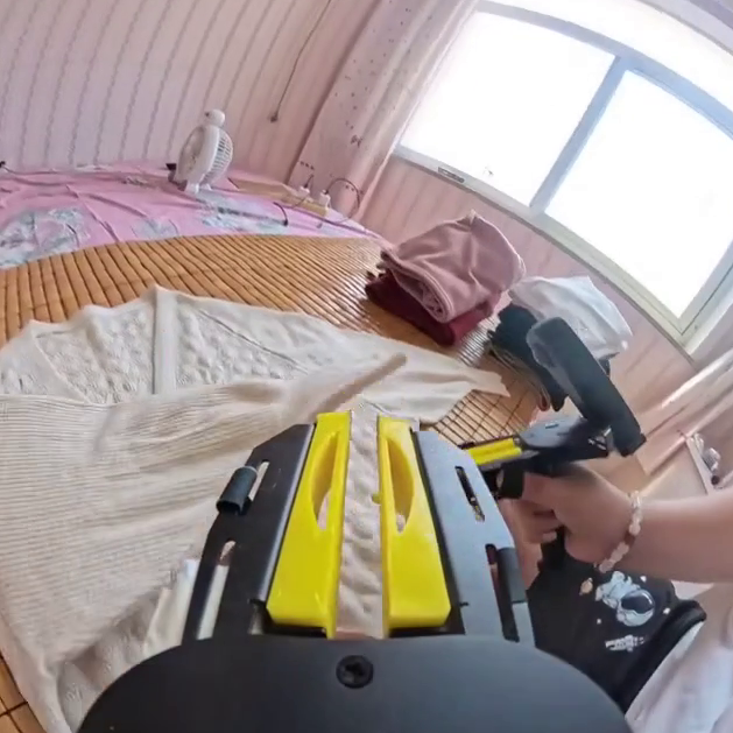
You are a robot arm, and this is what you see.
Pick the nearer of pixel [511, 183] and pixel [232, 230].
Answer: pixel [232, 230]
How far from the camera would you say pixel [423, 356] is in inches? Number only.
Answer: 27
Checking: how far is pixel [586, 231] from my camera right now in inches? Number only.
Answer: 57
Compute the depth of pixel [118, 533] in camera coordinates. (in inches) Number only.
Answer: 8
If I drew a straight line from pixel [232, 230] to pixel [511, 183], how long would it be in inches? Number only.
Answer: 61
